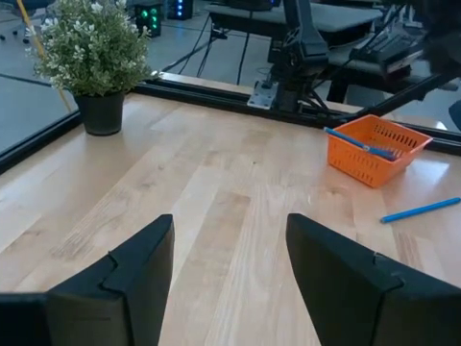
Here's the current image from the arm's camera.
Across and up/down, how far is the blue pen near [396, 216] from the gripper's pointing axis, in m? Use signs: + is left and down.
-0.249, +0.140
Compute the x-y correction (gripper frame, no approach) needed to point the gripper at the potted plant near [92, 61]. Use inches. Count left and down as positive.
+6.7, -2.3
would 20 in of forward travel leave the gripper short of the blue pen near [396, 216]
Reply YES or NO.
NO
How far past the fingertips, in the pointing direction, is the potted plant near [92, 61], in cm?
37.1
